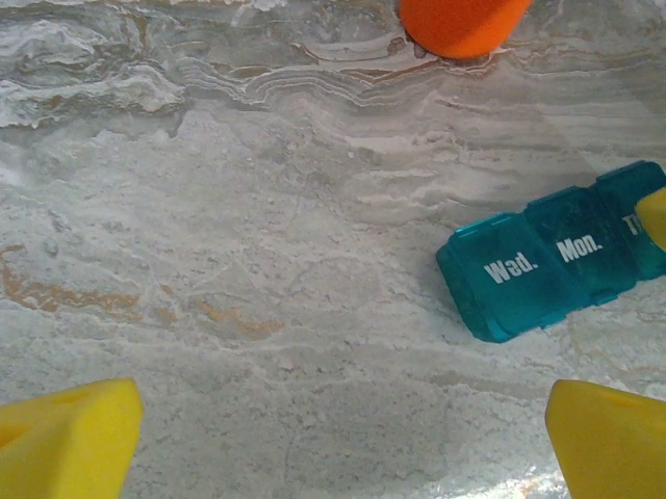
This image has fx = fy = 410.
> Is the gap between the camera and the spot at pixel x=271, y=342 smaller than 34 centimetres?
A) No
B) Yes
B)
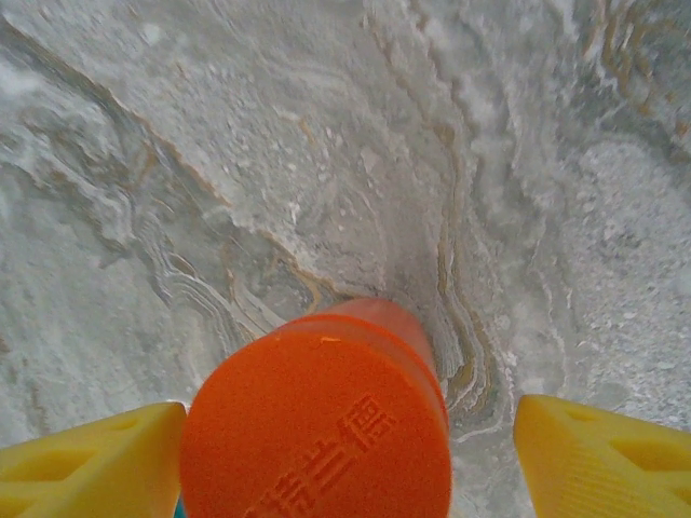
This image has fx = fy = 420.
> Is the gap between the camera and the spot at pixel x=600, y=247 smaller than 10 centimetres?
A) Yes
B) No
B)
